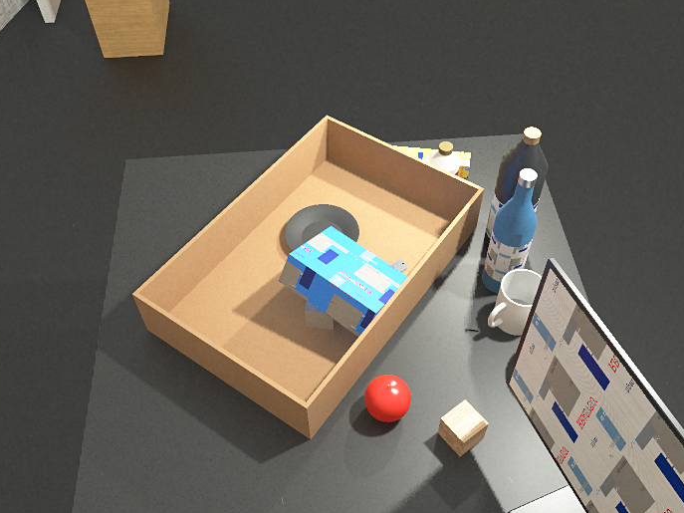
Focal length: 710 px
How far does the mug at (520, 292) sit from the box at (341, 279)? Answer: 0.37 m
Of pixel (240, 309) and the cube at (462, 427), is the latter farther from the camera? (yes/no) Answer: no
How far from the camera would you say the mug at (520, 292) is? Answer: 1.40 m
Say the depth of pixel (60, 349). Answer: 2.36 m
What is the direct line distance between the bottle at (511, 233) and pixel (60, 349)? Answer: 1.68 m
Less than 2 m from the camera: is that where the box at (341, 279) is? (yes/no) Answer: yes
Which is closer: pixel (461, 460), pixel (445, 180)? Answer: pixel (461, 460)
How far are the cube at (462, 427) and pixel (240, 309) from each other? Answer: 0.50 m
